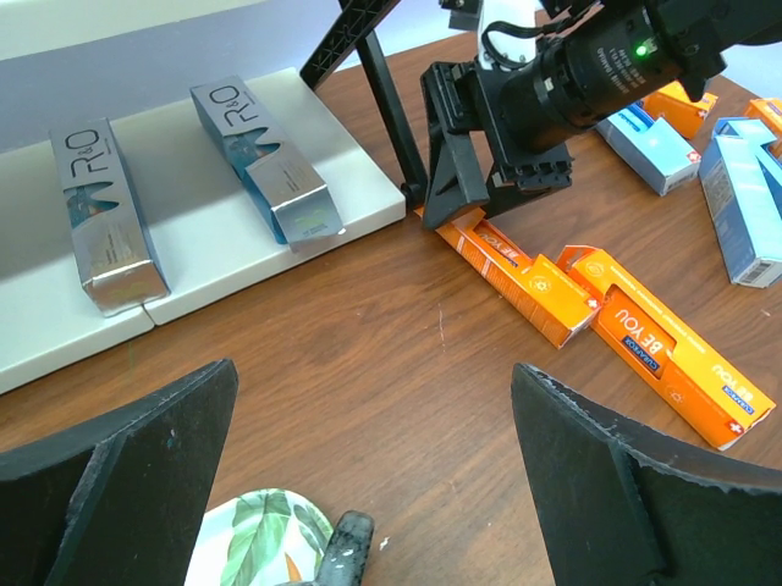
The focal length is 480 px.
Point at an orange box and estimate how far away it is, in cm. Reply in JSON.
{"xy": [710, 393], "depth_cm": 31.4}
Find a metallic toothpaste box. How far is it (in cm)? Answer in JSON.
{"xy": [120, 275], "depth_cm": 31.9}
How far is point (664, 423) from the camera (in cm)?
33.9
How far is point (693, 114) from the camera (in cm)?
50.2
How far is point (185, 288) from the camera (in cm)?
35.9
